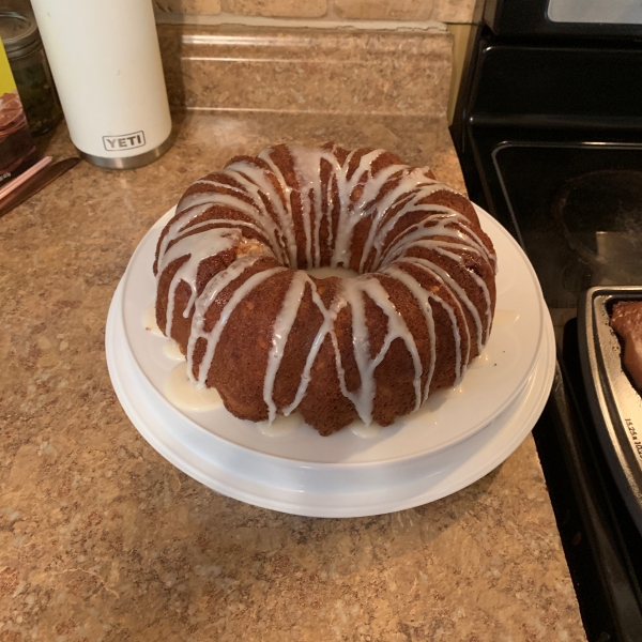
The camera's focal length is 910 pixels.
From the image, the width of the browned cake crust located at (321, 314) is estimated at 25 cm.
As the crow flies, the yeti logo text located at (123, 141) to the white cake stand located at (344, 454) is 42 cm.
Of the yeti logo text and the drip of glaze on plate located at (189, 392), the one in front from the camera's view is the drip of glaze on plate.
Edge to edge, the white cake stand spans 30 cm.
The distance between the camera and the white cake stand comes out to 65 cm.
